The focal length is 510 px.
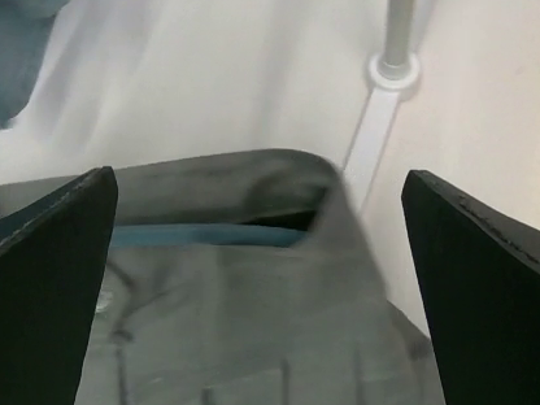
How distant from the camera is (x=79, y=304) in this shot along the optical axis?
0.123 metres

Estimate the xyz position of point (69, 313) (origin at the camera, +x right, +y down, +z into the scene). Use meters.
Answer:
(-0.046, 0.025, 0.118)

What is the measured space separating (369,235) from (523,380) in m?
0.469

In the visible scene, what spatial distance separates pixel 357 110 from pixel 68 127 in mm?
377

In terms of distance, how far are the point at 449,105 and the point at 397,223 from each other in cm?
16.7

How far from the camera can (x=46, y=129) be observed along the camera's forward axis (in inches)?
26.26

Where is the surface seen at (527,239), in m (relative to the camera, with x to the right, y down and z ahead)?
(0.050, 0.007, 0.101)

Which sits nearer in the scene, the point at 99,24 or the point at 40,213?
the point at 40,213

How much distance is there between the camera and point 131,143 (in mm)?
642

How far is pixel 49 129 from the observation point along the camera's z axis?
26.23 inches

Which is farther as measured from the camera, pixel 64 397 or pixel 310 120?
pixel 310 120

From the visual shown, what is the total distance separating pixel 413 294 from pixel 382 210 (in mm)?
95

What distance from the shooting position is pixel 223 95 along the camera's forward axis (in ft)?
2.150

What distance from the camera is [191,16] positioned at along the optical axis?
71.7cm

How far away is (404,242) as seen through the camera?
55.2cm

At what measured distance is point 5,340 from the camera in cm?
9.1

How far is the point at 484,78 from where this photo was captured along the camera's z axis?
0.621 m

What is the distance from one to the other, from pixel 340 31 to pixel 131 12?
311 millimetres

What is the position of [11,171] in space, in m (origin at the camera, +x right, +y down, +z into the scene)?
(-0.334, -0.041, 0.646)

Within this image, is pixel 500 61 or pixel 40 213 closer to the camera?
pixel 40 213

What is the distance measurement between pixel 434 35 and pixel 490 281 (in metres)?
0.621
